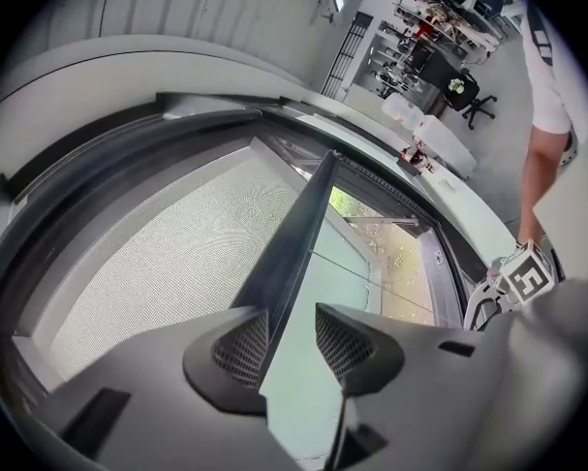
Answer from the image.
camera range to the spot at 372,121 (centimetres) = 204.6
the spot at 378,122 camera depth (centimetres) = 200.2
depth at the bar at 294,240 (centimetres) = 15.0
